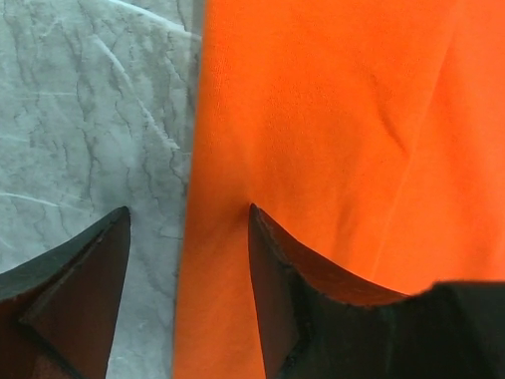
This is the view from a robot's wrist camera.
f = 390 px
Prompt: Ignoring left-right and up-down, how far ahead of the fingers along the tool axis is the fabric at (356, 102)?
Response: 27 mm

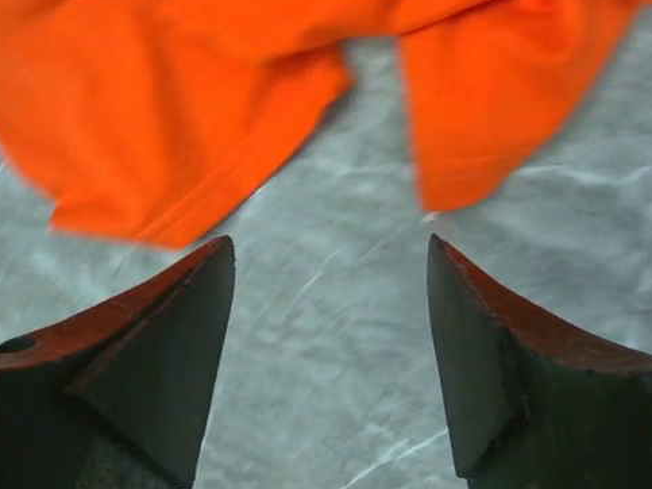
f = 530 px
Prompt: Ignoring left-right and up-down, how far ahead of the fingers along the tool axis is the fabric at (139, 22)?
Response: 113 mm

